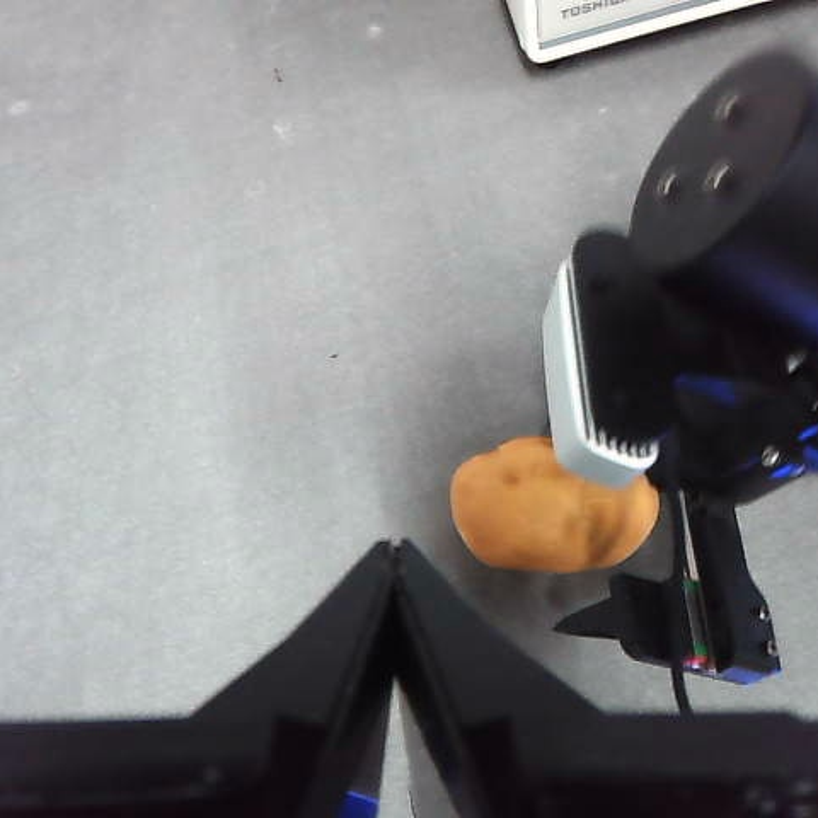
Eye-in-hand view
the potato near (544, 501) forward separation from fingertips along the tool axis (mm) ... 205
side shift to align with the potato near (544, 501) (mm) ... 67 to the right
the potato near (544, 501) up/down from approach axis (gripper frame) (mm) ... 89 down
